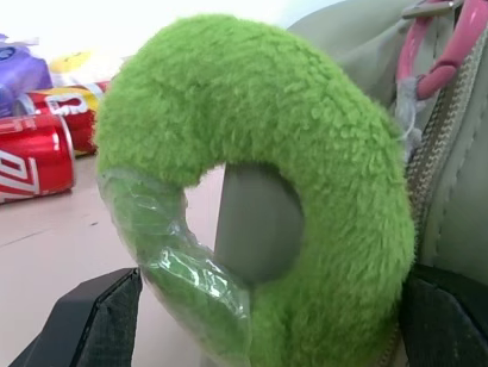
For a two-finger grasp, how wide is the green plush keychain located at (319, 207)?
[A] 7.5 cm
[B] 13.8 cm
A
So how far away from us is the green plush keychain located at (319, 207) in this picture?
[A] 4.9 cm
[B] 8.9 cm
B
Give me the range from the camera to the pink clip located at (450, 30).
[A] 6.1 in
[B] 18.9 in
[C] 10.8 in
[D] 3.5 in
D
